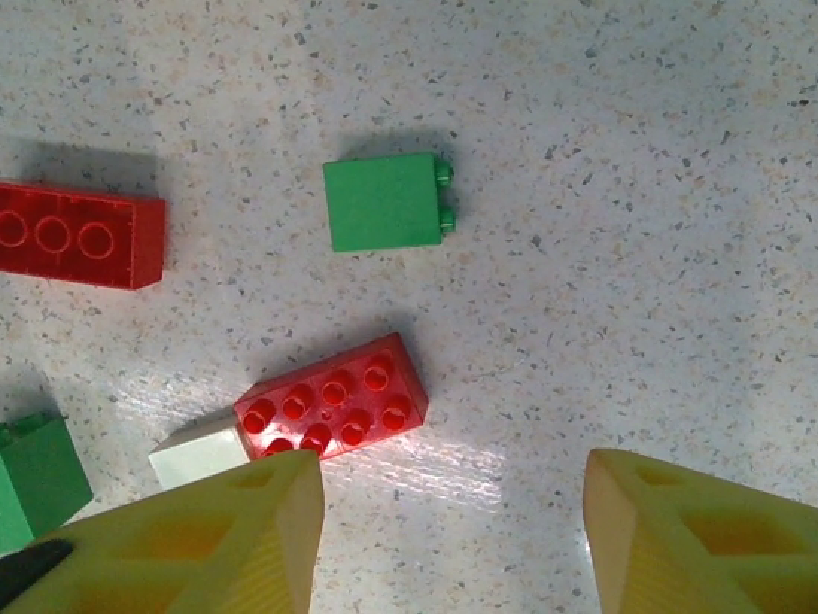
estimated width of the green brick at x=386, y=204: 3.8 cm
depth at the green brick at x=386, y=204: 20.0 cm
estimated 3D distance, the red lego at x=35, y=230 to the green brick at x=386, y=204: 12.5 cm
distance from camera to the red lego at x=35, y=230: 20.4 cm
